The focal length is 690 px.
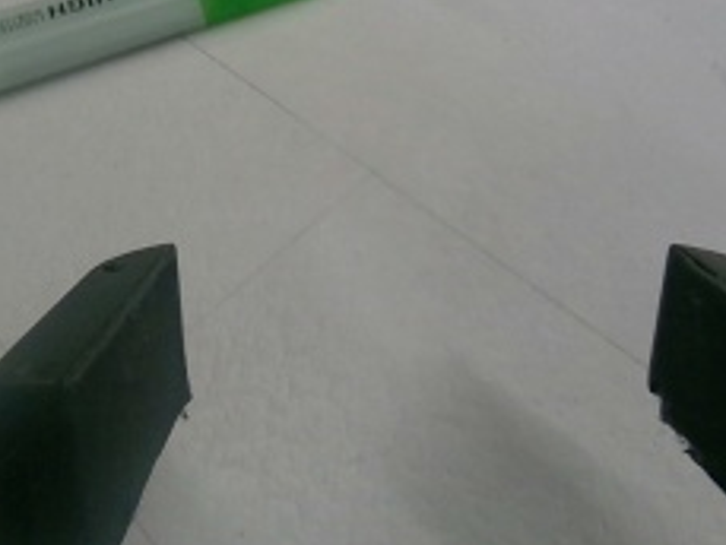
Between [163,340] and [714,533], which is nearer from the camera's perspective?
[163,340]

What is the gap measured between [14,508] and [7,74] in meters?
0.164

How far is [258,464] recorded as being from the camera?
5.54 inches

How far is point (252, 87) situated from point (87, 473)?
0.481 feet

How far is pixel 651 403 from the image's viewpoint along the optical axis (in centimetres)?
14.2

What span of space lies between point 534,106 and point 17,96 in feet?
0.490

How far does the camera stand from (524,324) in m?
0.153

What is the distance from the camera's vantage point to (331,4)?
21.2cm

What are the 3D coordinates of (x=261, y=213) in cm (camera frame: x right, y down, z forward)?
(-2.5, -1.5, 17.3)

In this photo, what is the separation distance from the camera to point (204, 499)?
5.44 inches

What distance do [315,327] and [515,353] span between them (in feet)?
0.145

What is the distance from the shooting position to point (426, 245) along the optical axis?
165mm

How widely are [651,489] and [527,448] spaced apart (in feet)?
0.079

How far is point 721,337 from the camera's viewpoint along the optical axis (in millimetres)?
84

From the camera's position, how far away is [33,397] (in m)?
0.065

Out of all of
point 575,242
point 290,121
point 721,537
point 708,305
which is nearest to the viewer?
point 708,305

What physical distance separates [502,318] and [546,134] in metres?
0.056

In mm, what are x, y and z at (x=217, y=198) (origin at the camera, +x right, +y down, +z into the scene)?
(-37, -19, 176)

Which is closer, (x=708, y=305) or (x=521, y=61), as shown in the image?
(x=708, y=305)

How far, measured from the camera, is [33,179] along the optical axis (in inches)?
7.25

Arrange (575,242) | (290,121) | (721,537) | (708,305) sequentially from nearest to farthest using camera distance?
1. (708,305)
2. (721,537)
3. (575,242)
4. (290,121)

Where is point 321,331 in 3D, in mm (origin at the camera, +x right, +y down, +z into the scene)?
(-9, 13, 155)
